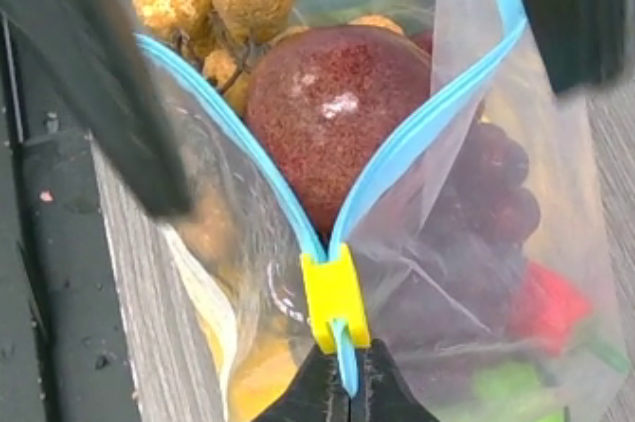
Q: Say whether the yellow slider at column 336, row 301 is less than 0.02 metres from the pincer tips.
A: No.
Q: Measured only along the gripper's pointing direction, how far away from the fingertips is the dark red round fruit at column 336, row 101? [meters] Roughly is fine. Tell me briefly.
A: Approximately 0.07 metres.
